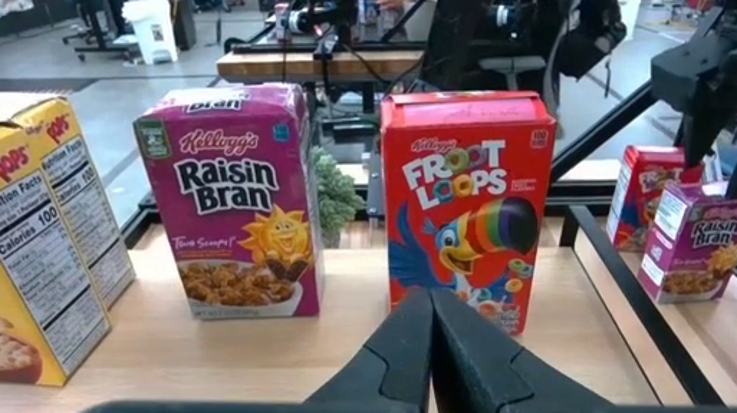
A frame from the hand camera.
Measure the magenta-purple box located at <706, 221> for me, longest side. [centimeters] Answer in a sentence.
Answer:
Based on the photo, the length of the magenta-purple box located at <706, 221> is estimated at 13.3 centimeters.
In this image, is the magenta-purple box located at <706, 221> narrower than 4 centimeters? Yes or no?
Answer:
no
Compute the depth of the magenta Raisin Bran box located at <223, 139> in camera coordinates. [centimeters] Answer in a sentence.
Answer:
The picture puts the magenta Raisin Bran box located at <223, 139> at a depth of 21.1 centimeters.
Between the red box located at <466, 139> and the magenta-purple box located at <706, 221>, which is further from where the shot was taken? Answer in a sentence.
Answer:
Between the red box located at <466, 139> and the magenta-purple box located at <706, 221>, the one that lies farther from the camera is the magenta-purple box.
